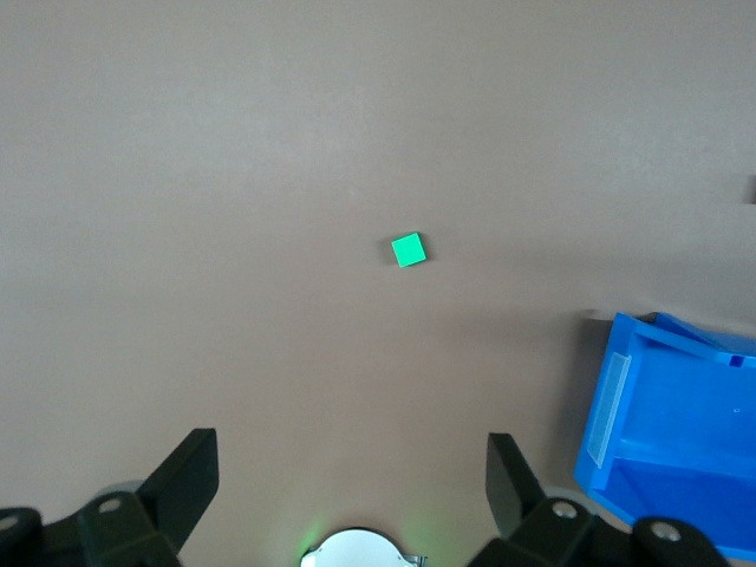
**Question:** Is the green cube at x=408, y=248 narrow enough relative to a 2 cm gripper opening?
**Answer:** no

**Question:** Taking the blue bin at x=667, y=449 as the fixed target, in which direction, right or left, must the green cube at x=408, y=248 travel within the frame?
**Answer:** right

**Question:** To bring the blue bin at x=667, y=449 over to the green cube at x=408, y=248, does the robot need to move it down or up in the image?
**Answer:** up

